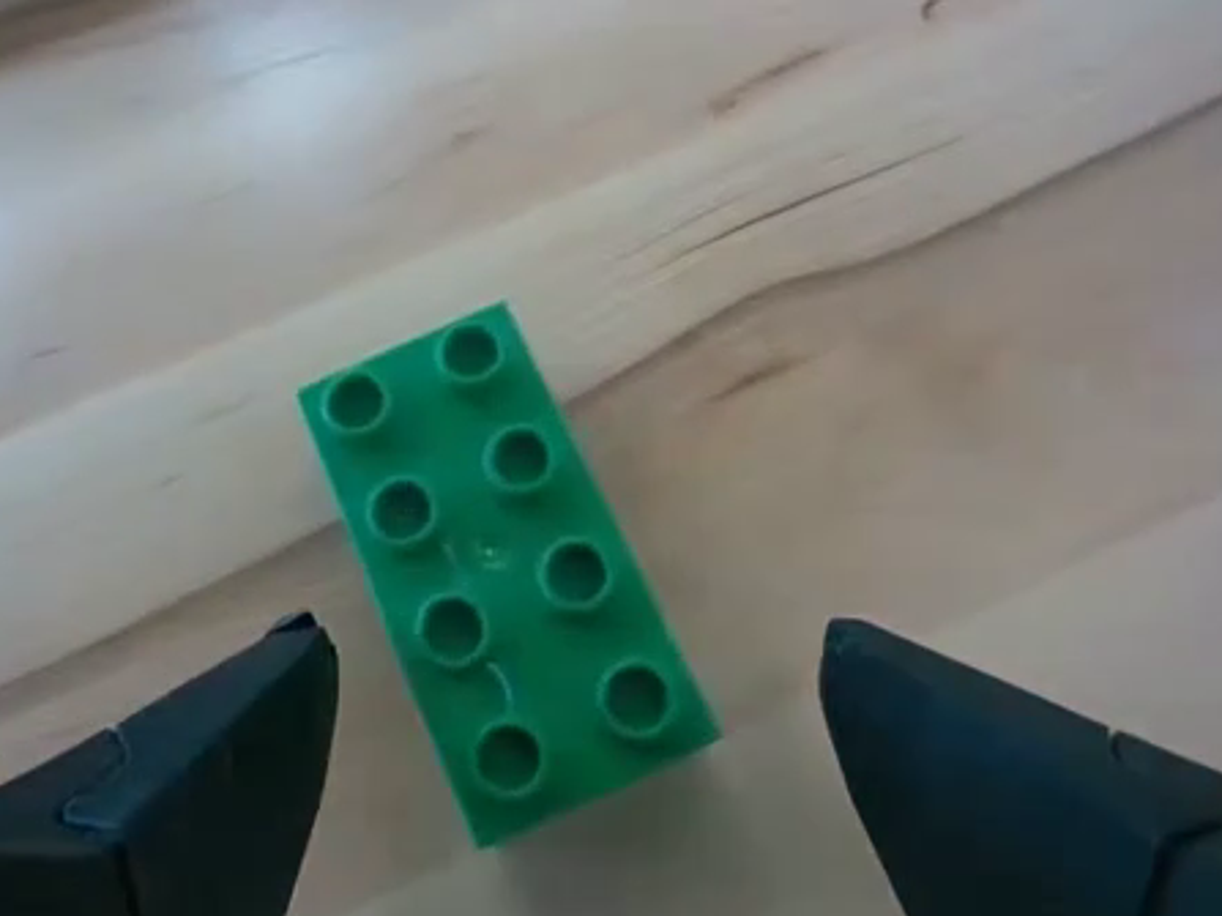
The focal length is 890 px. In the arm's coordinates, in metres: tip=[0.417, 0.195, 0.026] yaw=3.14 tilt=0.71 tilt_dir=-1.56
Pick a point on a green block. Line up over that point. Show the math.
Green block: at (553, 684)
Going straight down, the gripper lands at: (584, 654)
Error right in the image: about -0.004 m
Error up in the image: about -0.004 m
Image right, in the arm's axes = (cos(yaw), sin(yaw)) = (cos(3.14), sin(3.14)) = (-1.000, 0.002)
Image up, in the arm's axes = (-sin(yaw), cos(yaw)) = (-0.002, -1.000)
Move = error right * image right + error up * image up = -0.004 * (-1.000, 0.002) + (-0.004) * (-0.002, -1.000) = (0.004, 0.004) m
New position = tip + move = (0.417, 0.195) + (0.004, 0.004) = (0.421, 0.199) m
Length of the move = sqrt(0.004^2 + 0.004^2) = 0.006 m
Lined up to begin with (within 0.02 m)? 0.006 < 0.02, so yes
